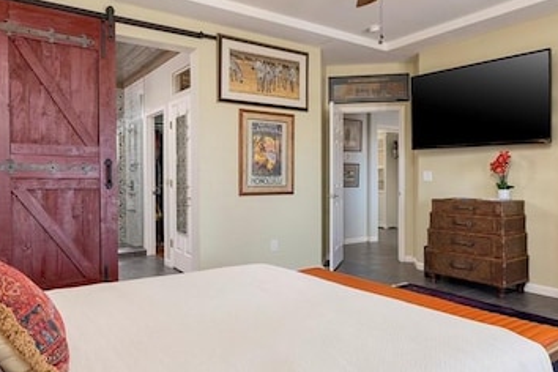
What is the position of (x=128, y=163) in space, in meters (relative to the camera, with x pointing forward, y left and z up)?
(7.29, 2.54, 0.39)

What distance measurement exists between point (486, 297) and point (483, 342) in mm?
2993

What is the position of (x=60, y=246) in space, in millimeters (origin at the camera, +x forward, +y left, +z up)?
(3362, 1698, -474)

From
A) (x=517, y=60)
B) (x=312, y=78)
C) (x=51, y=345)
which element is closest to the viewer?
(x=51, y=345)

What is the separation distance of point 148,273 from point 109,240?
1.67 metres

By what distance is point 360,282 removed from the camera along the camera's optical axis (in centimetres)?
232

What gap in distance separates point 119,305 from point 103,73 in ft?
7.79

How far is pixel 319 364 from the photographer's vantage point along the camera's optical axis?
120cm

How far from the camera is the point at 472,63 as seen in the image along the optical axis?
4.51m

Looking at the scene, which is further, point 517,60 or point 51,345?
point 517,60

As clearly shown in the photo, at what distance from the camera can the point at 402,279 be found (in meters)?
4.69

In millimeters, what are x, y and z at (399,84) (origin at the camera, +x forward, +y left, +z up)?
(5488, -1551, 1302)

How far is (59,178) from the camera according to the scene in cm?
336

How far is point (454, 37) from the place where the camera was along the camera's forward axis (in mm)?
4581

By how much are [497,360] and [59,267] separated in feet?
10.4

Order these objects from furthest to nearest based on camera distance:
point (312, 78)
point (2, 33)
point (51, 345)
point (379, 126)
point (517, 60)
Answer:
point (379, 126), point (312, 78), point (517, 60), point (2, 33), point (51, 345)

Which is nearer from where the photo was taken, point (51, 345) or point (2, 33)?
point (51, 345)

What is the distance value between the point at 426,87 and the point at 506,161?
120 centimetres

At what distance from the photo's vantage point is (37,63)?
3278mm

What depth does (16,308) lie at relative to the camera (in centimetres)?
112

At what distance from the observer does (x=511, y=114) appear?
408 cm

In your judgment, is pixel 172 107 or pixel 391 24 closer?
pixel 391 24

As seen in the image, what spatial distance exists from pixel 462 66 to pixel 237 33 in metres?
2.35
